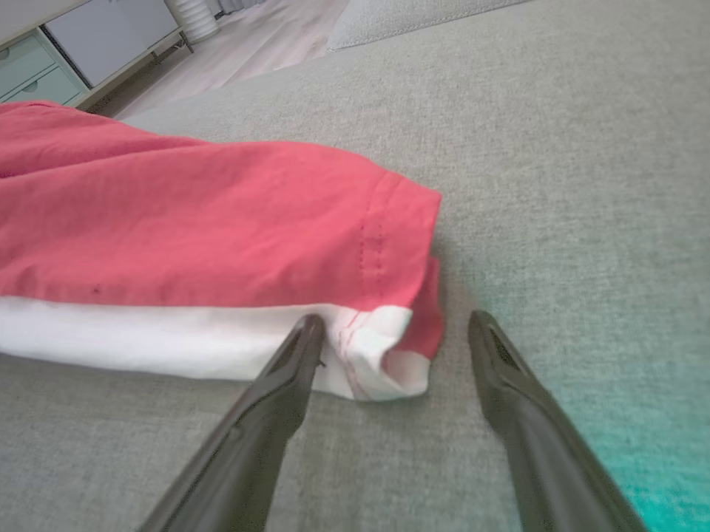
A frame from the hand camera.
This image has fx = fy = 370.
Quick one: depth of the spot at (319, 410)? 97 millimetres
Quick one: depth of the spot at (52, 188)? 154 millimetres
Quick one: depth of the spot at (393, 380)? 89 millimetres
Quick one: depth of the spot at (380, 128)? 176 millimetres
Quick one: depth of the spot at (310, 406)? 98 millimetres
